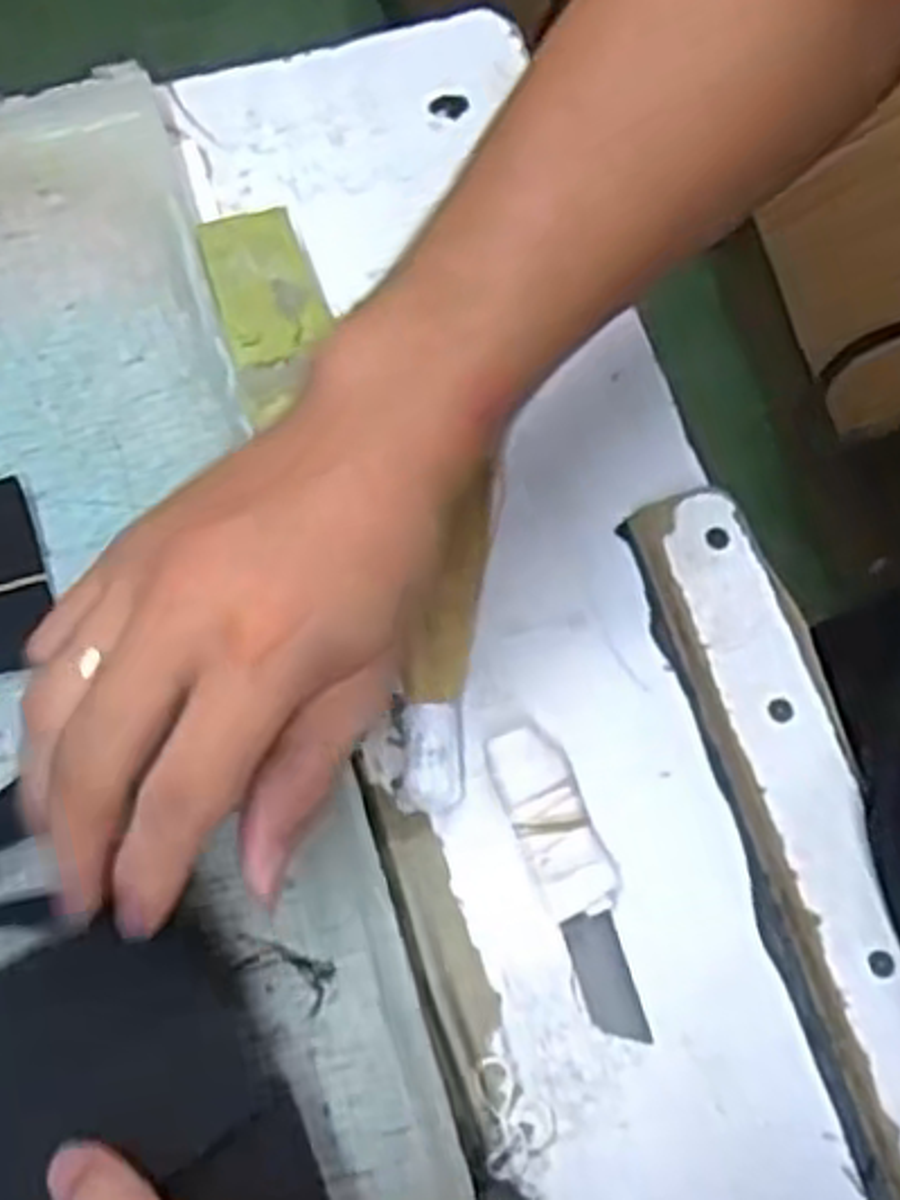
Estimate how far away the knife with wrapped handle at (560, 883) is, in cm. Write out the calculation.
Edge pixels: (512, 727), (644, 1044)
Real size ≈ 11.5 cm
Size in pixels = √((644 - 512)² + (1044 - 727)²) = 343 px
Focal length ≈ 1300 px
Distance from the camera = focal length × real size / size in pixels = 1300 × 11.5 / 343 = 43.6 cm
